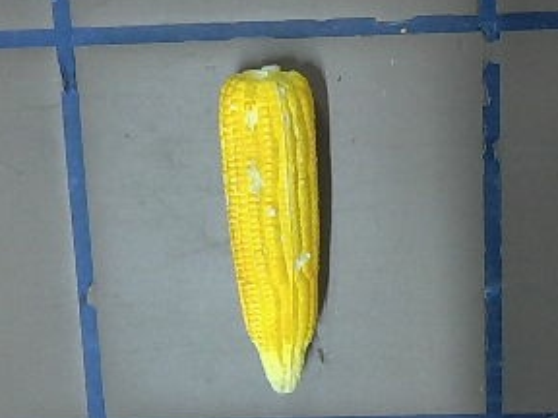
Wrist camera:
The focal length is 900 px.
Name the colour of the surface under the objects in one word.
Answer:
Grey
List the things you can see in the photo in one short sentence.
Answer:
There is a yellow ear of corn and strips of blue tape on a grey surface.
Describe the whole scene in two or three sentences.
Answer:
A yellow ear of corn lies on a plain grey surface with its narrow, pale tip pointing toward the bottom of the photo. Strips of blue tape run along the left, right, top and bottom, forming a grid cell around it. The corn has a few whitish patches on its kernels, and a few small dark specks are on the surface.
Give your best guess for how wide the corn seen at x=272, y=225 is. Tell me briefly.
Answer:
I'd say 5.0 cm.
